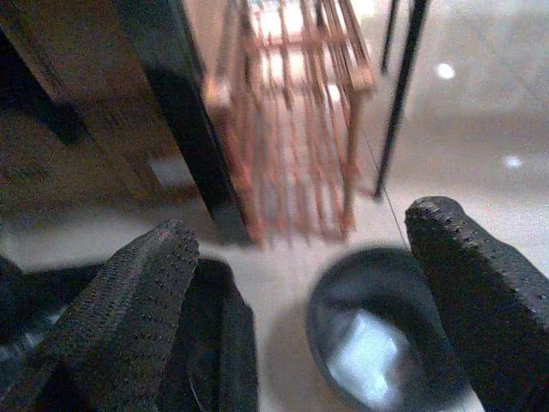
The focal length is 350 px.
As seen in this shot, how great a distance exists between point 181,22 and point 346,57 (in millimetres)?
221

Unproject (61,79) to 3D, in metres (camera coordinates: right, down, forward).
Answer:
(-0.367, -0.220, 0.583)

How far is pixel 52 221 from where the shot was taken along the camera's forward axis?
34.96 inches

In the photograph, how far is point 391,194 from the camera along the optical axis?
0.826 m

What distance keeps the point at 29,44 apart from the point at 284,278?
60.4 centimetres

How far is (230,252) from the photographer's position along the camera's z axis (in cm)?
79.5

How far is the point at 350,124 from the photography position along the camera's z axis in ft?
1.730

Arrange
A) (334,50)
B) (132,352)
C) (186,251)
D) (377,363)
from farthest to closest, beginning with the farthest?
(377,363) → (334,50) → (186,251) → (132,352)

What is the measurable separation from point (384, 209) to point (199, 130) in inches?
18.75

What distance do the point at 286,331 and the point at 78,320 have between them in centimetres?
66.9

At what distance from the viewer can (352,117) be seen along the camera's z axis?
20.23 inches

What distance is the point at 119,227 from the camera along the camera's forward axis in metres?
0.853

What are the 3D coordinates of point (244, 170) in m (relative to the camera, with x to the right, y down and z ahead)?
(-0.059, -0.068, 0.617)

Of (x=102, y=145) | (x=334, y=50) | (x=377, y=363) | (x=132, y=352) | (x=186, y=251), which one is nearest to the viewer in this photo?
(x=132, y=352)

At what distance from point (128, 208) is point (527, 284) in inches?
36.30

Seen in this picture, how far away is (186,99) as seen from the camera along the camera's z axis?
0.487 meters

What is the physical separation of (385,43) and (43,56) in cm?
92.1

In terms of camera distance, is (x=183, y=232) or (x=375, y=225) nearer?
(x=183, y=232)

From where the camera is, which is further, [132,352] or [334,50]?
[334,50]

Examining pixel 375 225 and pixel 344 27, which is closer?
pixel 344 27

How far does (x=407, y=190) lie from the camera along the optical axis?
32.60 inches

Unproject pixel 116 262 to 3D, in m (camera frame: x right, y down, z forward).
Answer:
(-0.035, 0.012, 0.076)

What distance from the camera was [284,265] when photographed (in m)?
0.767
